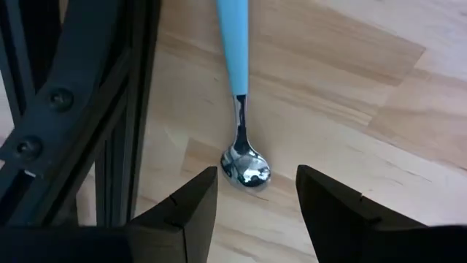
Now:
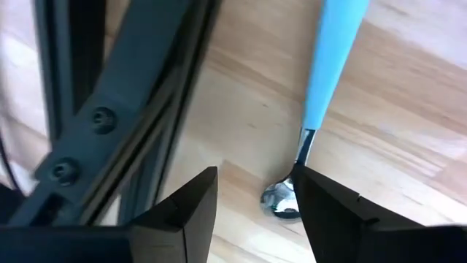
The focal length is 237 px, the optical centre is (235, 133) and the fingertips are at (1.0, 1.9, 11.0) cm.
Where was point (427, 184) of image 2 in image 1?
[365, 133]
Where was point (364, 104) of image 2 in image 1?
[297, 66]
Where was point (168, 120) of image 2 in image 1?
[128, 102]
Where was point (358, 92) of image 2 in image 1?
[291, 56]
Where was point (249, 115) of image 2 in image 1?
[203, 91]
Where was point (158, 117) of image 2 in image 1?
[117, 97]
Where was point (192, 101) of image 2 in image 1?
[151, 85]
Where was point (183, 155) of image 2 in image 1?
[152, 138]
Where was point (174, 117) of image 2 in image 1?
[135, 100]
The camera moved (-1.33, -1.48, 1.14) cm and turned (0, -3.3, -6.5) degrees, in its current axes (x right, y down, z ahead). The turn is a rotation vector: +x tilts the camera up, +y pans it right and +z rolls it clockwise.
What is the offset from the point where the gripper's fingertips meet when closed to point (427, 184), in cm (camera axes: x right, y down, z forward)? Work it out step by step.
In image 1: (365, 133)
Lens distortion: small
Corrected for the turn = (365, 133) rotated by (0, 3.3, 6.5) degrees = (382, 149)
Parallax in x = 382 − 427 = -45 px
Pixels from centre = 382 − 235 = 147 px
Depth = (focal length × move right − pixels from centre × move ahead) ÷ parallax = (237 × (-1.33) − 147 × 1.14) ÷ (-45) = (-315.21 − 167.58) ÷ (-45) = -482.79 ÷ (-45) = 10.7 cm
Right of the camera = (x − centre x) × depth ÷ focal length = (427 − 235) × 10.7 ÷ 237 = 8.7 cm
Down from the camera = (y − centre y) × depth ÷ focal length = (184 − 133) × 10.7 ÷ 237 = 2.3 cm
From the fingertips = (right, down, depth) − fingertips = (8.7, 2.3, 10.7) − (1.0, 1.9, 11.0) = (7.7, 0.4, -0.3) cm
Between the fingers? no
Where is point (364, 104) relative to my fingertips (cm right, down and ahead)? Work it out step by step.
In image 1: (297, 66)
Lens distortion: small
Corrected for the turn = (297, 66) rotated by (0, 3.3, 6.5) degrees = (319, 73)
Parallax in x = 319 − 364 = -45 px
Pixels from centre = 319 − 235 = 84 px
Depth = (focal length × move right − pixels from centre × move ahead) ÷ parallax = (237 × (-1.33) − 84 × 1.14) ÷ (-45) = (-315.21 − 95.76) ÷ (-45) = -410.97 ÷ (-45) = 9.1 cm
Right of the camera = (x − centre x) × depth ÷ focal length = (364 − 235) × 9.1 ÷ 237 = 5.0 cm
Down from the camera = (y − centre y) × depth ÷ focal length = (104 − 133) × 9.1 ÷ 237 = -1.1 cm
From the fingertips = (right, down, depth) − fingertips = (5.0, -1.1, 9.1) − (1.0, 1.9, 11.0) = (4.0, -3.0, -1.9) cm
Between the fingers? no
